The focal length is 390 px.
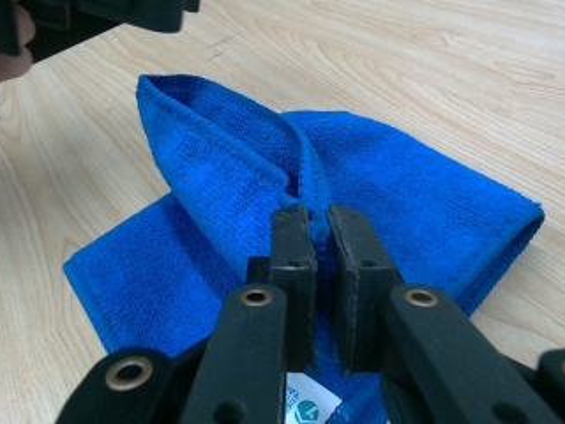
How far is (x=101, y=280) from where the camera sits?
0.526ft

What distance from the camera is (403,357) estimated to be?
2.52 inches

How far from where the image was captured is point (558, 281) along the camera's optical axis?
152 millimetres

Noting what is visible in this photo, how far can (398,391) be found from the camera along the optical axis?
0.217 feet

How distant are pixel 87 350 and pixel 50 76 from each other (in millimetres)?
313

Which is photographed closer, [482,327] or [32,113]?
[482,327]

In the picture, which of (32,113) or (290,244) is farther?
(32,113)

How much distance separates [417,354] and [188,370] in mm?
36

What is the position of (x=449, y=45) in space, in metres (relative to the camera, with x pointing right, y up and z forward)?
(0.122, 0.122, 0.278)

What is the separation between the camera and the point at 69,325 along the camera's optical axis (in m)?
0.18

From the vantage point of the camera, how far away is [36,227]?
0.757ft

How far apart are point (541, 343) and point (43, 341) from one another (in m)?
0.21

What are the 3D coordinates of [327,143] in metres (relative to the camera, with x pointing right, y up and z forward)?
(0.022, 0.033, 0.186)

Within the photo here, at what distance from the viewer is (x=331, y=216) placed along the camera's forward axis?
0.324ft

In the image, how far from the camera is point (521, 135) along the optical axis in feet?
0.68

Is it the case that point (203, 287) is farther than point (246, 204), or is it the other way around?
point (203, 287)

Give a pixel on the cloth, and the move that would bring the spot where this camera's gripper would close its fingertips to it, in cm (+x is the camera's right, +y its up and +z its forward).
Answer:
(226, 159), offset (-2.6, 2.2, 0.5)

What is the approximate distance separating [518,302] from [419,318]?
0.11m
